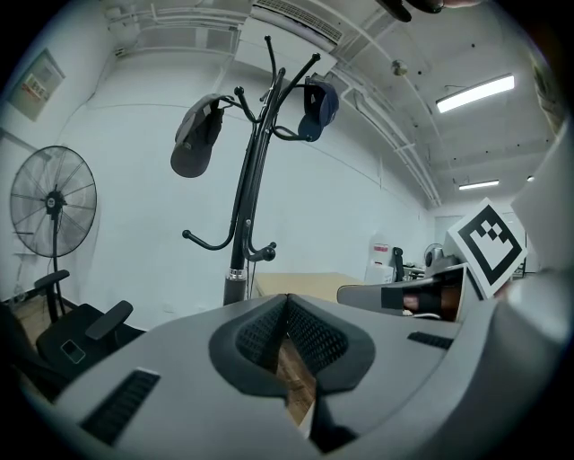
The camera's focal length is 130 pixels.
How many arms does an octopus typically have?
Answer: Eight arms.
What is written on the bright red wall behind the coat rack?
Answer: The wall is white, not red, and no writing is visible on it there.
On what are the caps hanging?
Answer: The caps are hanging on a black coat rack.
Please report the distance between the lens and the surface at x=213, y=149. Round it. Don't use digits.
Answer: one hundred two centimetres
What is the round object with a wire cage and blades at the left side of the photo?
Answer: It is a pedestal fan.
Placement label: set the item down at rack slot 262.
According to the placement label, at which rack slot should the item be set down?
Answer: Rack slot 262.
